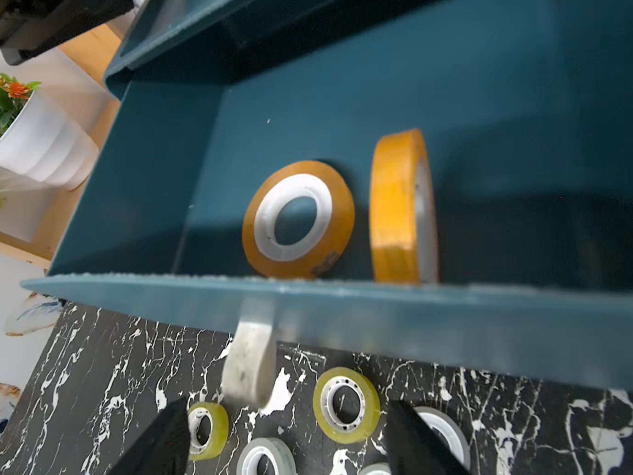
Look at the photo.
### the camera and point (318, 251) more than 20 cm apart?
no

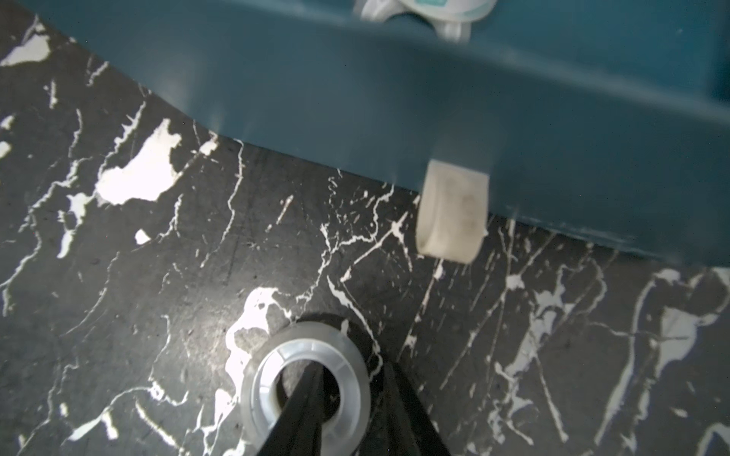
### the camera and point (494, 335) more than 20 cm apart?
no

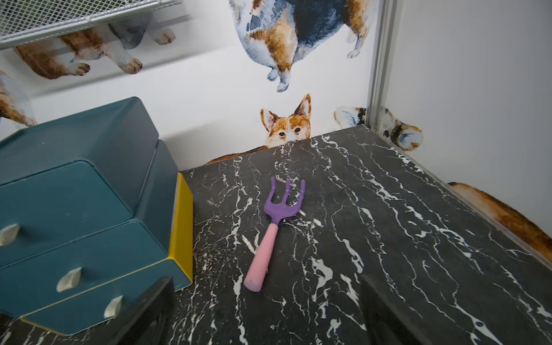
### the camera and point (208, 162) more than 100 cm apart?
no

